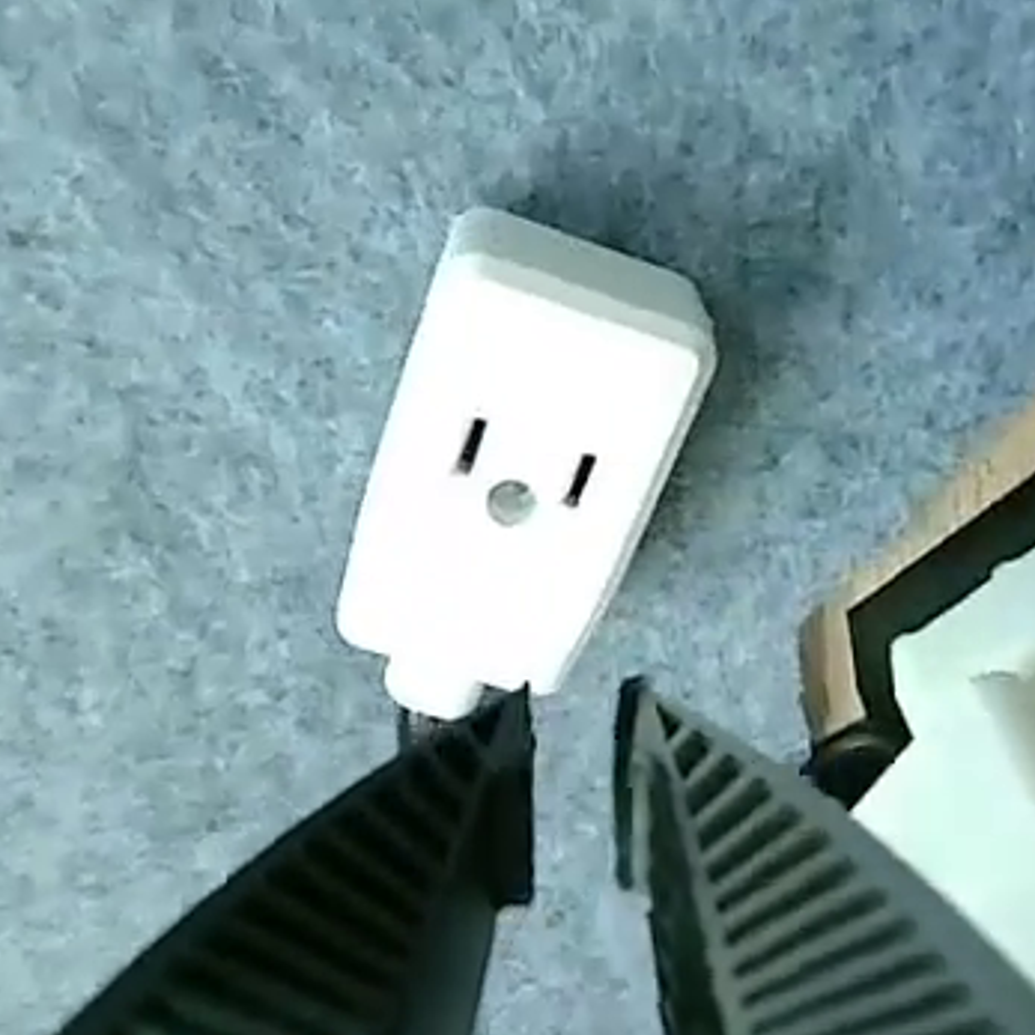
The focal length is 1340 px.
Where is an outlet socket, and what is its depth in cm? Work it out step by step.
Pixel: (523, 472)
Edge pixels: (384, 436), (645, 527)
Apparent size = sqrt((645 - 384)**2 + (527 - 436)**2) = 276 px
Real size ~ 2.9 cm
Depth = focal length * real size / apparent size = 1340 * 2.9 / 276 = 14.1 cm
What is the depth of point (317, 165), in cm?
14.6
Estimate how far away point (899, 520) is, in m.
0.166
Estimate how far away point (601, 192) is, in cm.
14.8
